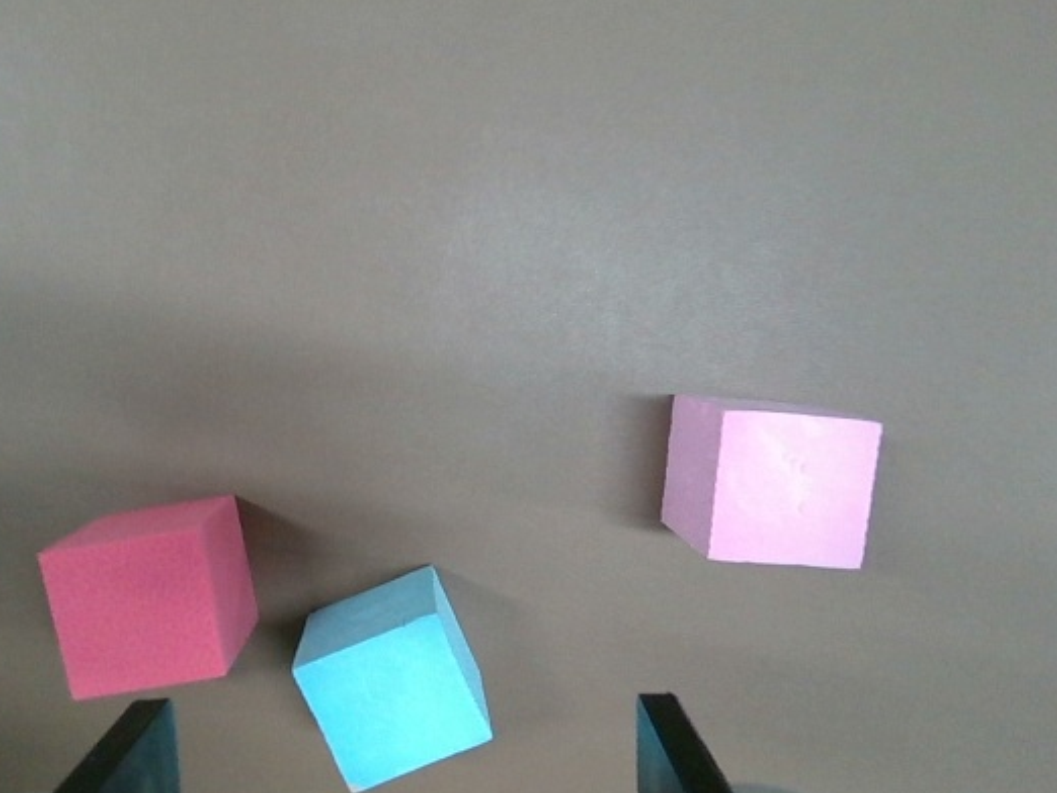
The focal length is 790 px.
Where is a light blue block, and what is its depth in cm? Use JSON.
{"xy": [391, 676], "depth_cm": 29.8}
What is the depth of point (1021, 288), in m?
0.351
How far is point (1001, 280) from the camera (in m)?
0.350
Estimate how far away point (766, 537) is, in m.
0.300
